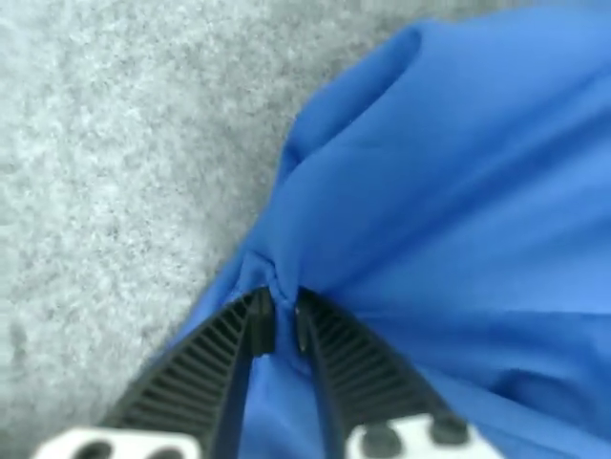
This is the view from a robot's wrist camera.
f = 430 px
What's the depth to point 605,248?
[A] 7.2 cm
[B] 12.7 cm
Answer:
B
Compute the depth of point 121,132 in camera coordinates.
[A] 21.8 cm
[B] 36.1 cm
[C] 13.2 cm
[D] 59.8 cm
Answer:
C
Compute the depth of point 219,150 in camera coordinates.
[A] 13.1 cm
[B] 6.9 cm
Answer:
A
If you measured straight from point 605,248 to point 28,422 with a ruler, what would you get?
[A] 19.4 cm
[B] 40.1 cm
[C] 57.6 cm
[D] 27.9 cm
Answer:
A
Tell me the distance from the camera to point 288,268.
[A] 23.9 cm
[B] 12.9 cm
Answer:
B
What's the camera's distance to point 28,422?
[A] 29.3 cm
[B] 14.7 cm
Answer:
B
